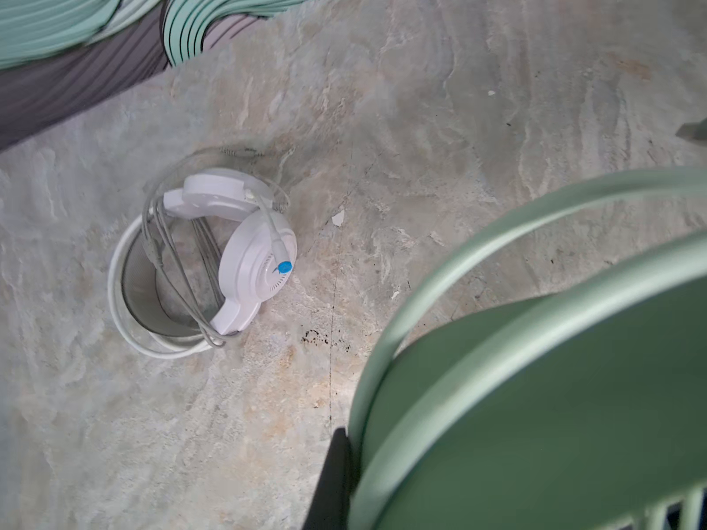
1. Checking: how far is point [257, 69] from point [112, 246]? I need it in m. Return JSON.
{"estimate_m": 0.303}
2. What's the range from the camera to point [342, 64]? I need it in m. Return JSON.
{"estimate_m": 0.419}
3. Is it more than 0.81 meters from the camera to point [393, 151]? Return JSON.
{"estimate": false}
